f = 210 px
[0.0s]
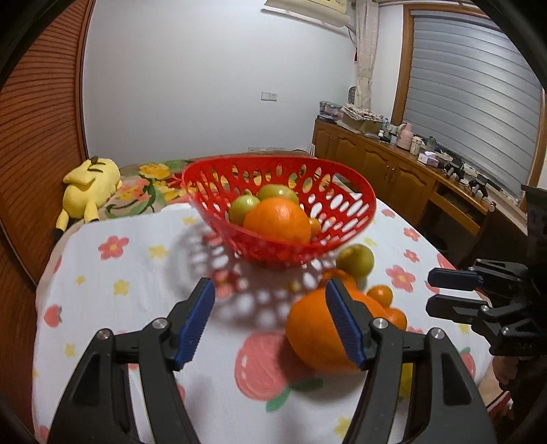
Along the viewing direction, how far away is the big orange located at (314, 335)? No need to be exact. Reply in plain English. I'd estimate 14 centimeters.
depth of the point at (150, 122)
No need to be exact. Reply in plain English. Roughly 155 centimeters.
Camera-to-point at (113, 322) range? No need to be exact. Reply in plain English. 16 centimeters from the camera.
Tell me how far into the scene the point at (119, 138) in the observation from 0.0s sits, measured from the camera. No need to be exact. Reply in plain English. The depth is 149 centimeters.
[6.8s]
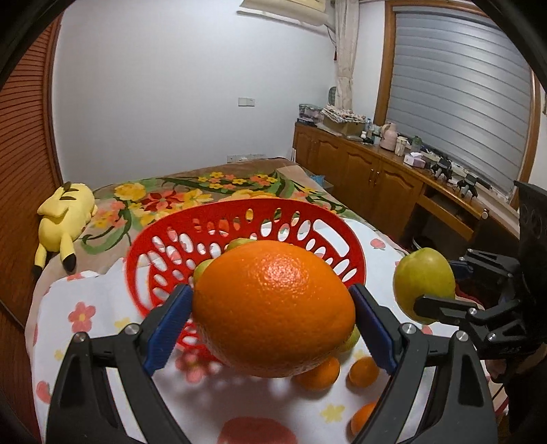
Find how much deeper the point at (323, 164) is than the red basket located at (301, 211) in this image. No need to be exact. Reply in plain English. The point at (323, 164) sits 161 centimeters further back.
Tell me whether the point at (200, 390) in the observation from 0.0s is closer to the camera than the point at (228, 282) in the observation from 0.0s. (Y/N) Y
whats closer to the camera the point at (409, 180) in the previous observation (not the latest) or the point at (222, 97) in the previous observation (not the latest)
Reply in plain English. The point at (409, 180) in the previous observation (not the latest) is in front.
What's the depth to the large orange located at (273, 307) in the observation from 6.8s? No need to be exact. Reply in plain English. It's roughly 8 centimeters from the lens.
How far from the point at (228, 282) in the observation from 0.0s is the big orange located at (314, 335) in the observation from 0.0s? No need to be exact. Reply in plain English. Close to 13 centimeters.
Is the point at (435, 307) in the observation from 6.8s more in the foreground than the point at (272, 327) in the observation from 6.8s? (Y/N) N
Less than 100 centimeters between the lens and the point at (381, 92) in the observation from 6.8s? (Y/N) N
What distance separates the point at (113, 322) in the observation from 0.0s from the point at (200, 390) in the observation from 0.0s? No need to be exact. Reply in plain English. Straight line: 12 centimeters.
